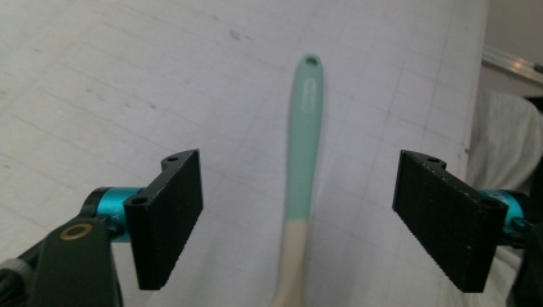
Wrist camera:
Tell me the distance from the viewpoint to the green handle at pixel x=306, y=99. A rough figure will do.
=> Approximately 7 in
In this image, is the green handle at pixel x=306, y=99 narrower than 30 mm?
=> Yes
